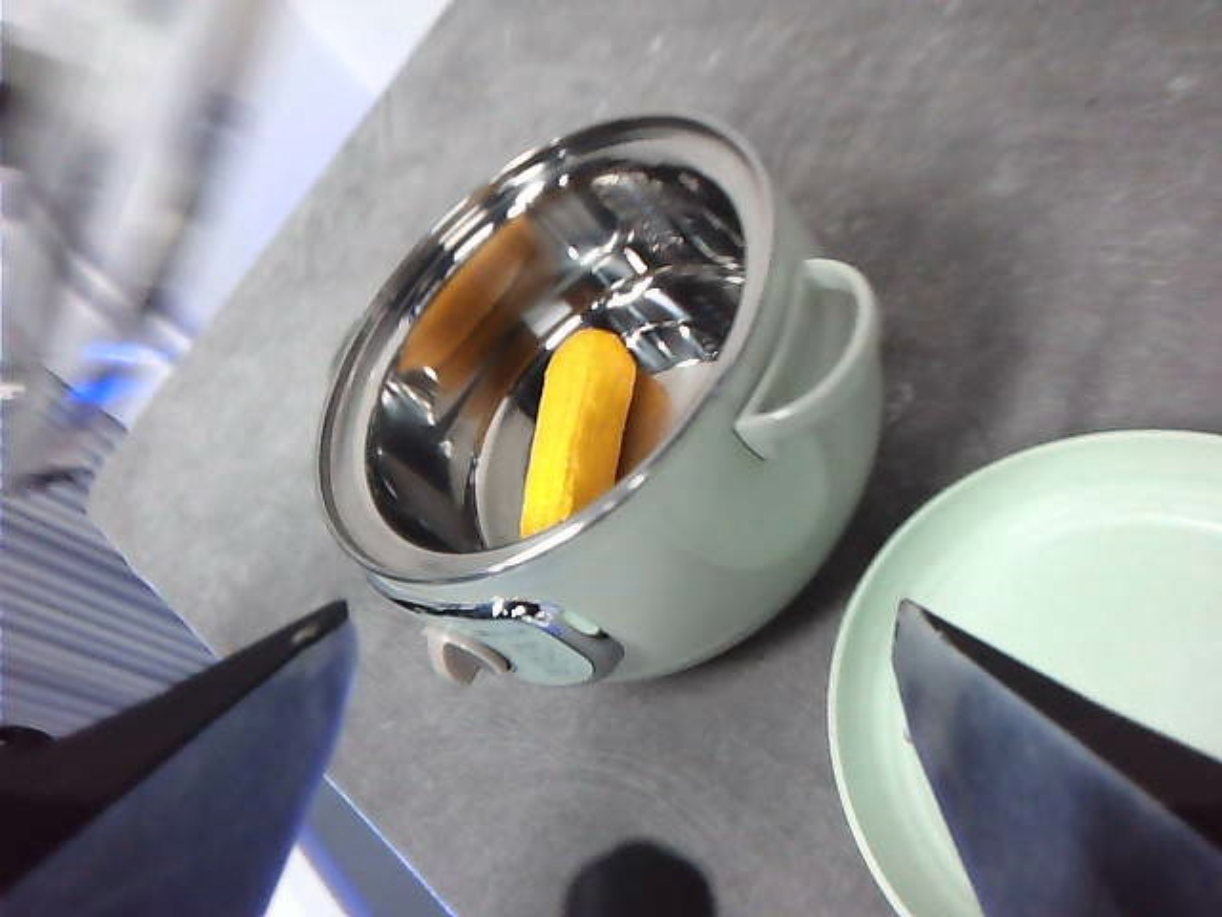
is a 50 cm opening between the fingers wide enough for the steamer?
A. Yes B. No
A
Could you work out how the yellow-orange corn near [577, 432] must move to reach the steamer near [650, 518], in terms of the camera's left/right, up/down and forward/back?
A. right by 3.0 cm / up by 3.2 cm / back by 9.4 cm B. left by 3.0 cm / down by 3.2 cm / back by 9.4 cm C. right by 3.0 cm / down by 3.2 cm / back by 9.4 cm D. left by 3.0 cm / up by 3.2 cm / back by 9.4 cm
C
